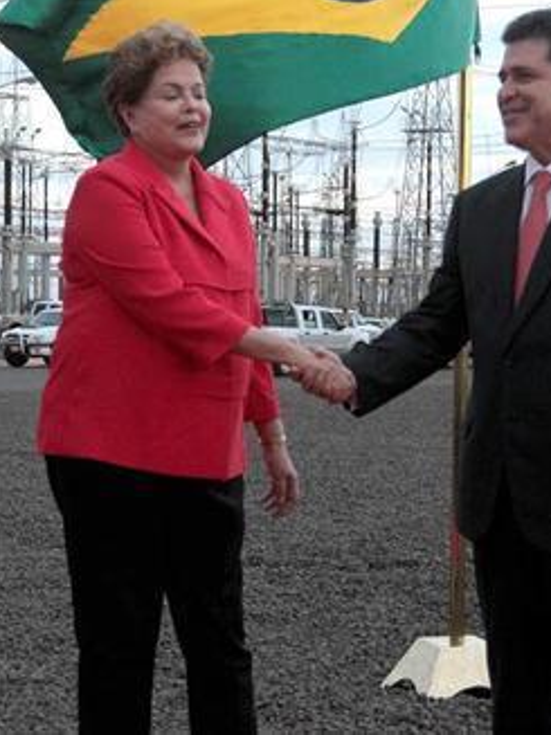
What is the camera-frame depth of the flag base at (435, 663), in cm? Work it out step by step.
Edges: (381, 682), (489, 679)
Actual span across the line of sight ≈ 37.0 cm
Apparent span = sqrt((489 - 381)^2 + (682 - 679)^2) = 108 px
Focal length ≈ 1640 px
Distance = focal length * actual span / apparent span = 1640 * 37.0 / 108 = 561.9 cm
